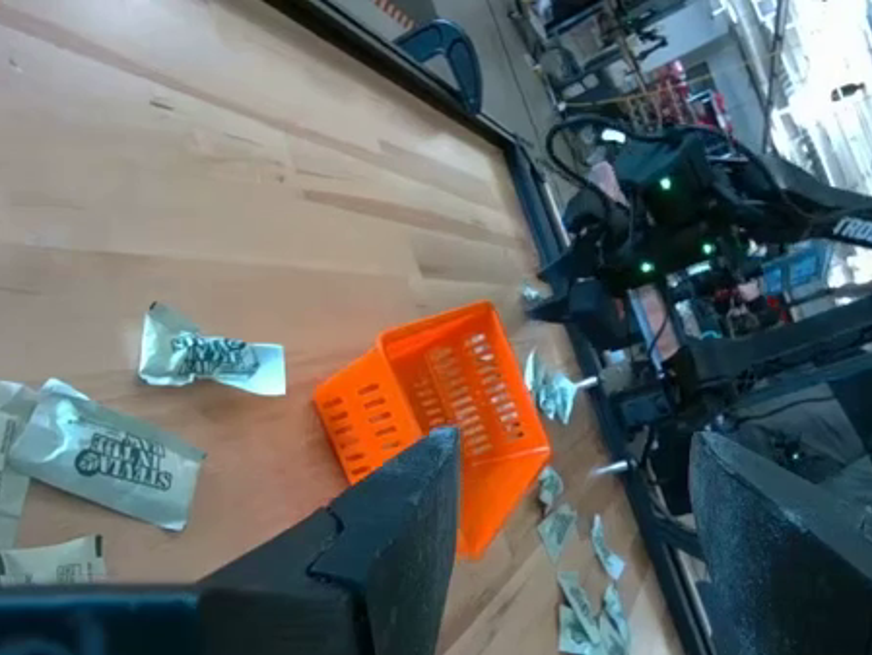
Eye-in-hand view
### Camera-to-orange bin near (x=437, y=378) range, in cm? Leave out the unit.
42.4

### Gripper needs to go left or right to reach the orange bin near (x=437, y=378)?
left

